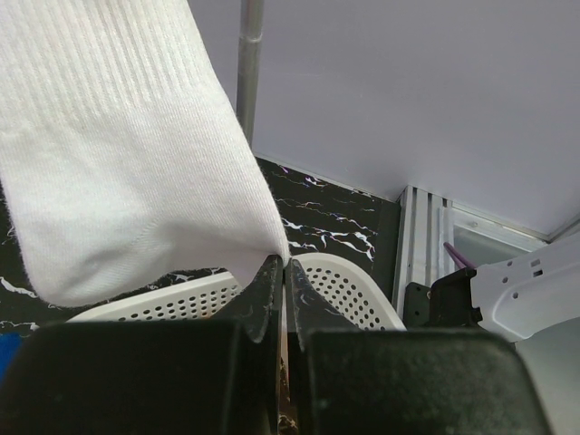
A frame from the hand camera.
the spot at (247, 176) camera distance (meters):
0.128
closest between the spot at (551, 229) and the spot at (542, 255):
spot at (542, 255)
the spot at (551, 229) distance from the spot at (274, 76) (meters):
0.575
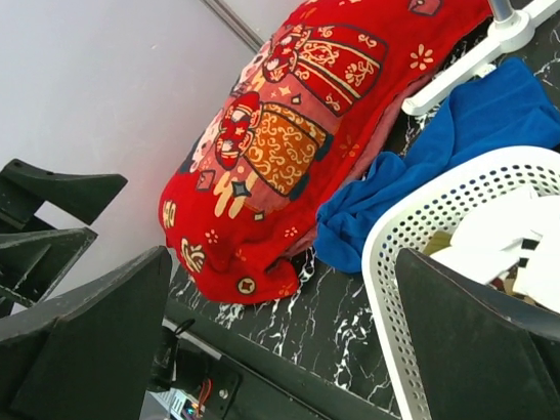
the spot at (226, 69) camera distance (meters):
1.036
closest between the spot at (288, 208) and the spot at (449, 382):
spot at (449, 382)
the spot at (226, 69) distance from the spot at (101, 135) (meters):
0.368
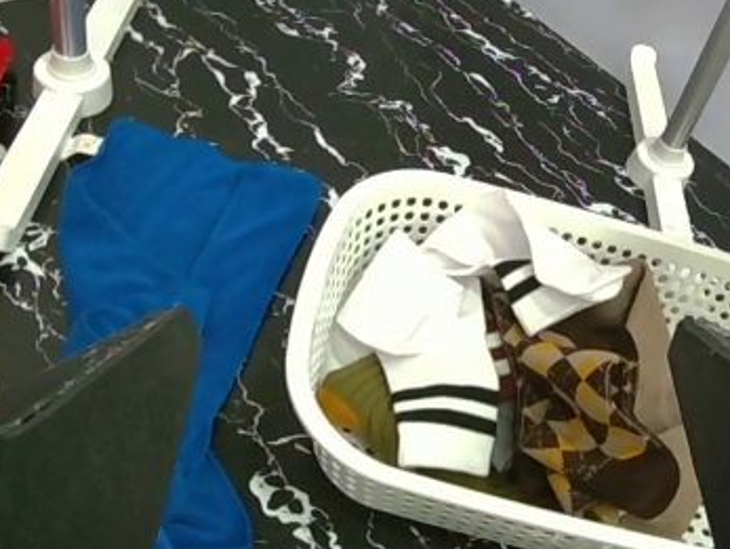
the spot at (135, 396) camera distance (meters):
0.125
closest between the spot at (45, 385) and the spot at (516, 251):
spot at (45, 385)
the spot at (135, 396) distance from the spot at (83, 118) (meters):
0.590
